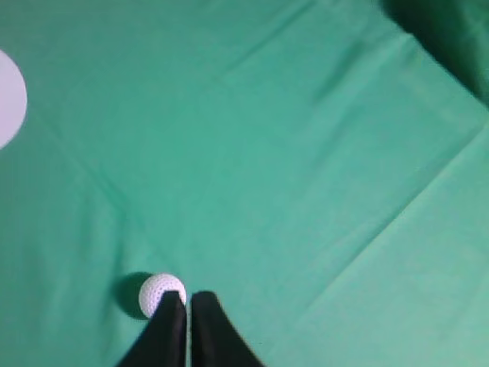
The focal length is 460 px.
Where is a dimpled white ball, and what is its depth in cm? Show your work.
Pixel: (160, 283)
Edge pixels: (139, 301), (183, 283)
Apparent span = sqrt((183 - 139)**2 + (301 - 283)**2) = 48 px
Real span ~ 4.0 cm
Distance from the camera = focal length * real span / apparent span = 460 * 4.0 / 48 = 38.3 cm
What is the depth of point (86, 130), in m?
0.473
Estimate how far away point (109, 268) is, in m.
0.428
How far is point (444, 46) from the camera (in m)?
0.516
